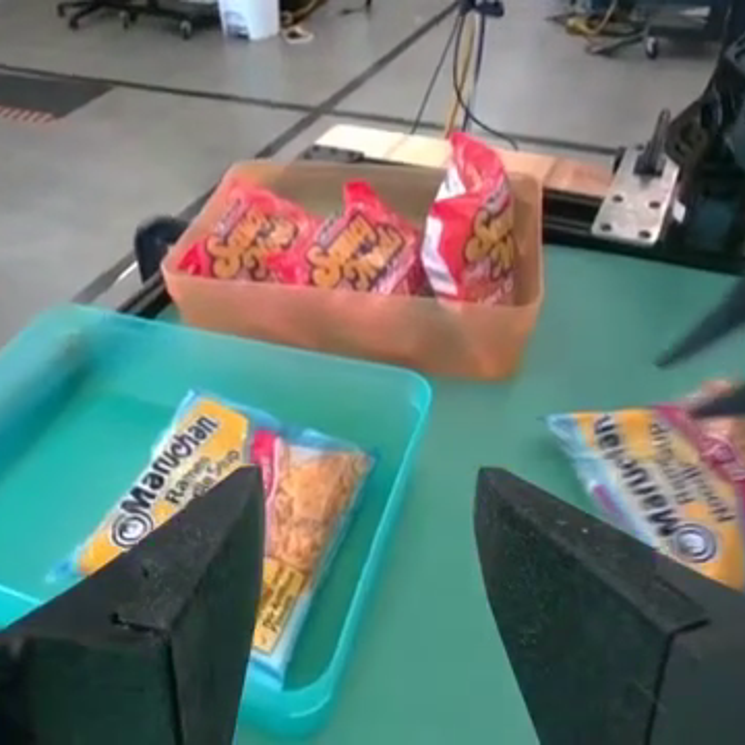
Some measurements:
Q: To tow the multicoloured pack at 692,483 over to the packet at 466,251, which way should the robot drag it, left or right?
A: Left.
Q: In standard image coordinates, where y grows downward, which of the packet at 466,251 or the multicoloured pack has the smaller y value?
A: The packet.
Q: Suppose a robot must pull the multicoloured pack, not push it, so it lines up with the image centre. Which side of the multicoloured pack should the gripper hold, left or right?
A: Left.
